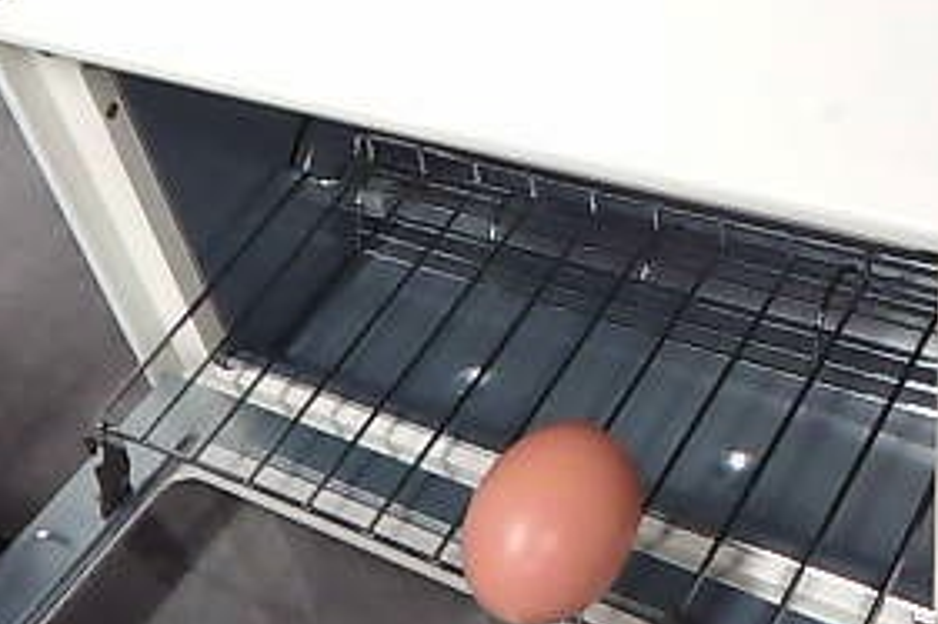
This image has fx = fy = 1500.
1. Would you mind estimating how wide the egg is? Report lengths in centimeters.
Probably around 4.2 centimetres.
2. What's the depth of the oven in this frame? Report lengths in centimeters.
Approximately 34.9 centimetres.
